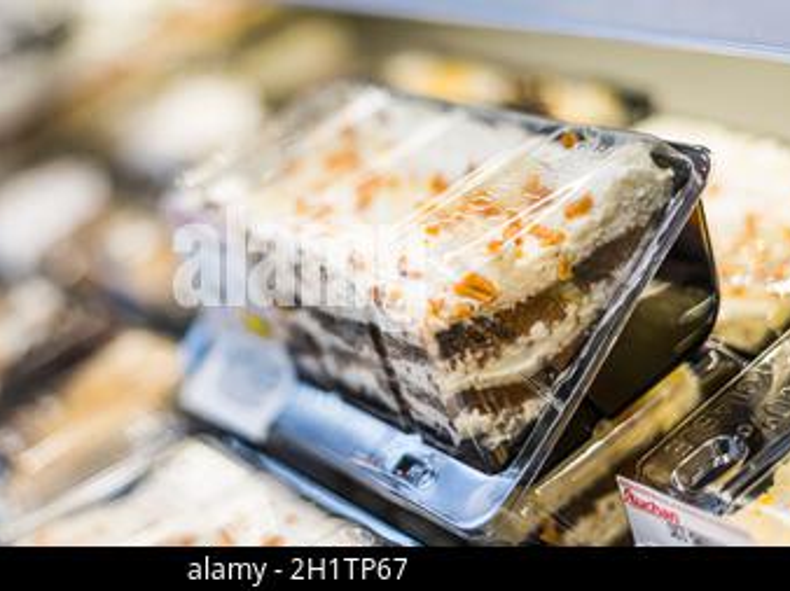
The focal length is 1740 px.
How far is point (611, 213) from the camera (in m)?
0.531
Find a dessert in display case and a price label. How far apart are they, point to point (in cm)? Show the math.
Dessert in display case: pixel (431, 290), depth ≈ 53.5 cm
Price label: pixel (674, 522), depth ≈ 49.8 cm
Gap in the image plane ≈ 9.4 cm
Depth gap = 53.5 − 49.8 = 3.7 cm
Distance = √(gap in the image plane² + depth gap²) = √(9.4² + 3.7²) = 10.1 cm
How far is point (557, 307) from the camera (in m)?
0.535
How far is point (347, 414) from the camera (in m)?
0.625
